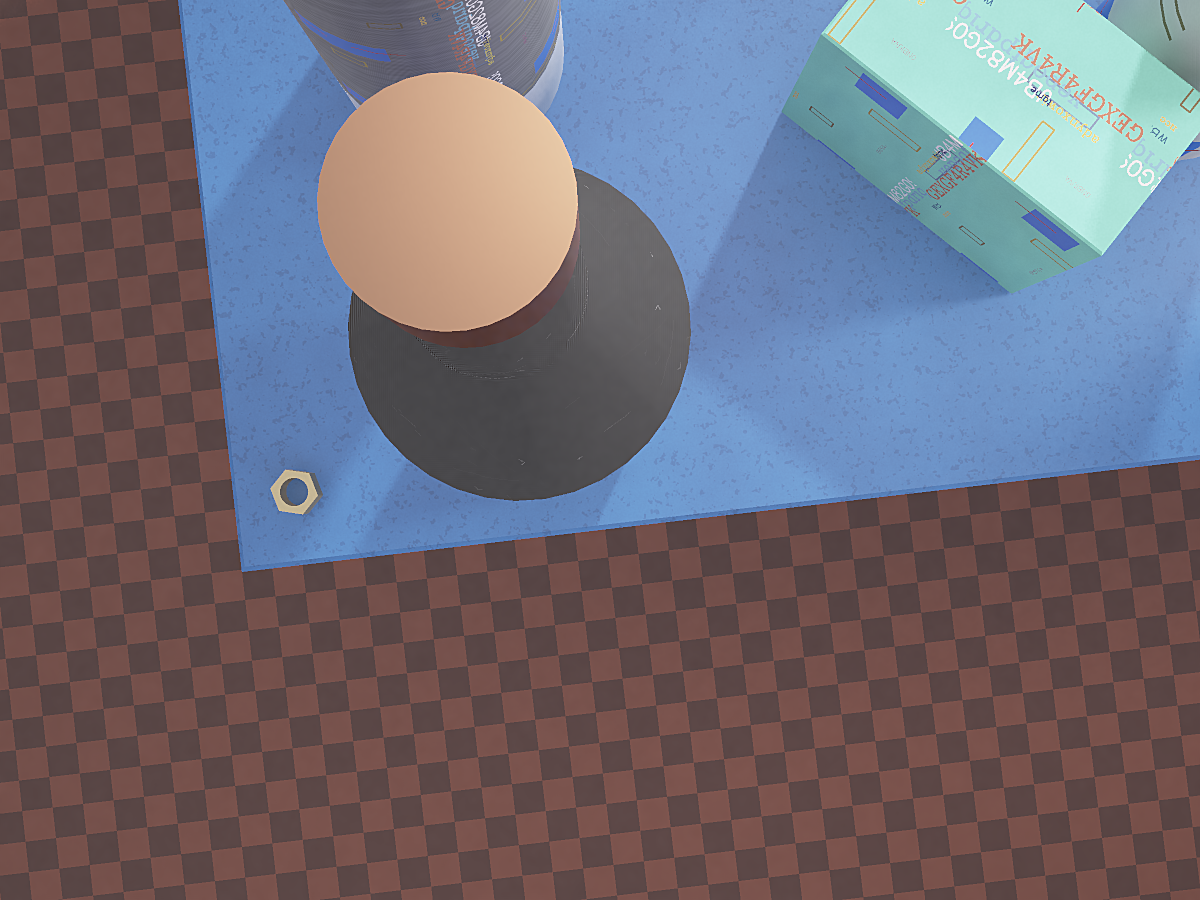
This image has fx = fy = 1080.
(1) Calculate the distance from the point at <433, 664> to the nut at <282, 495>.
Solution: About 0.849 m
(2) Calculate the distance from the point at <309, 474> to the bottle at <480, 268>.
Solution: About 0.309 m
(3) Calculate the distance from the point at <1160, 617> to the point at <1031, 149>.
Solution: About 1.060 m
(4) Calculate the distance from the point at <560, 415> to the point at <322, 266>.
Solution: About 0.252 m
(5) Which is closer to where the photo was taken from, the point at <1031, 149> or the nut at <282, 495>?
Solution: The point at <1031, 149>
